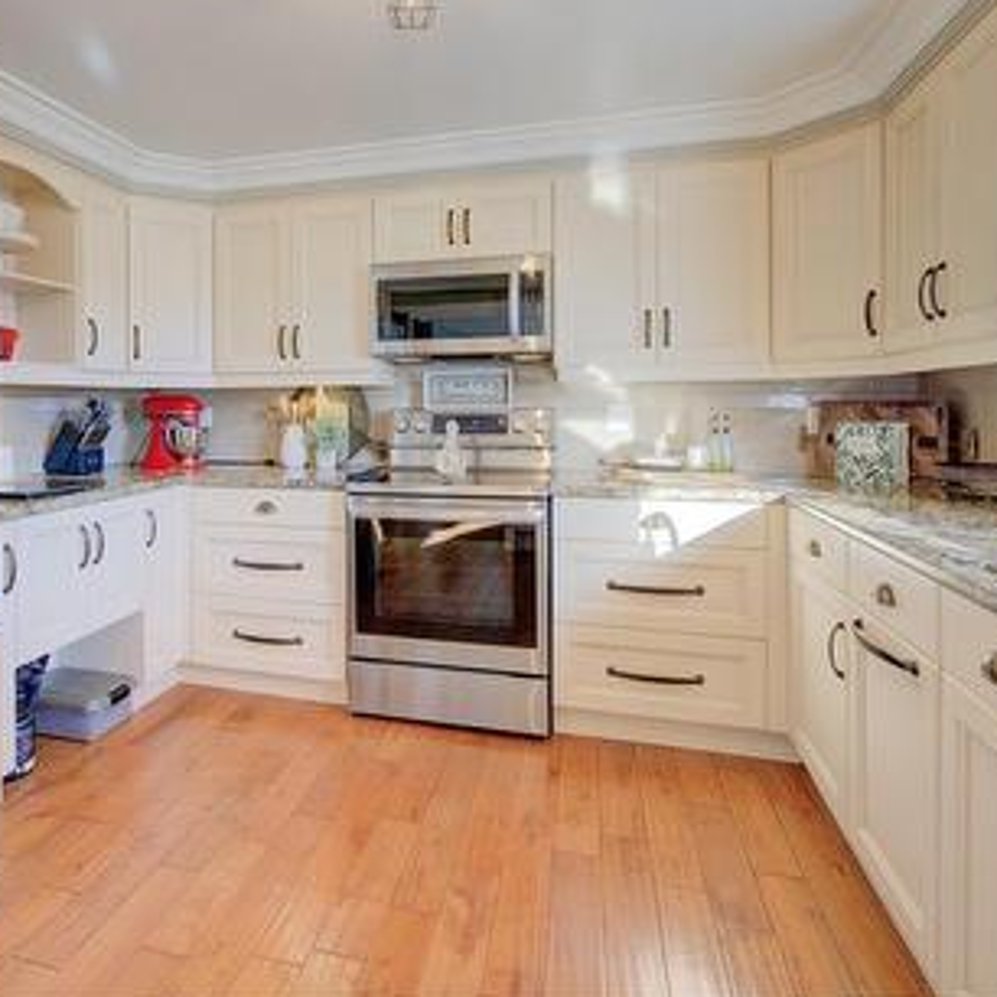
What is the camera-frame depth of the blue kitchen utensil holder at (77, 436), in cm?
277.3
